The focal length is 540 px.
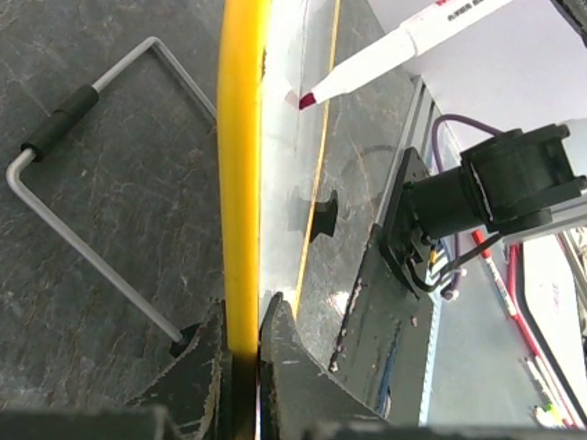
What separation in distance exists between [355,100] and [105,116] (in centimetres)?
34.4

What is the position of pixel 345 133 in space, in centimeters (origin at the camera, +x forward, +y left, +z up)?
(51.6, -4.8, 8.0)

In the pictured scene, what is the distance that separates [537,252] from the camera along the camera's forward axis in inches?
39.33

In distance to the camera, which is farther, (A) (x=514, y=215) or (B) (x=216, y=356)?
(A) (x=514, y=215)

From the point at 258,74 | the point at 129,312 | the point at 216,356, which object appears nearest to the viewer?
the point at 258,74

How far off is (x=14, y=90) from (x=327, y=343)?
24.6 cm

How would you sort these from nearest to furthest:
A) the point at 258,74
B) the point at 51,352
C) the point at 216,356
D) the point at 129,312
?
the point at 258,74
the point at 216,356
the point at 51,352
the point at 129,312

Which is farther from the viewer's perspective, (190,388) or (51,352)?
(51,352)

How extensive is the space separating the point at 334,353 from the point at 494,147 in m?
0.23

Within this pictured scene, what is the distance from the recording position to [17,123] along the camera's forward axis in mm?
226

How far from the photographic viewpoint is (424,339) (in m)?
0.50

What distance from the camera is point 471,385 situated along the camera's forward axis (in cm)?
56.3

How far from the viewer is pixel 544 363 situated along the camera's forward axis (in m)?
0.80

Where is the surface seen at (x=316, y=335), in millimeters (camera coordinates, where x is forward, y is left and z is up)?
(362, -15, -77)

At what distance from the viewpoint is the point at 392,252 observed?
19.26 inches

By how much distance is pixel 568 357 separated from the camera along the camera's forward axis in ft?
3.01

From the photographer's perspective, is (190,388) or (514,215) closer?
(190,388)

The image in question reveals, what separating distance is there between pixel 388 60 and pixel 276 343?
0.09 metres

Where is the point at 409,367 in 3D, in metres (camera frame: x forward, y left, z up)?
(0.455, -0.096, -0.123)

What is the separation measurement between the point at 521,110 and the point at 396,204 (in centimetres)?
37.8

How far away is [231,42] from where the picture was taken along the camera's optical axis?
6.9cm

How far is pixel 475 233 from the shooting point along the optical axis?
2.430ft

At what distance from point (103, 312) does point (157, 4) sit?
20.4 centimetres
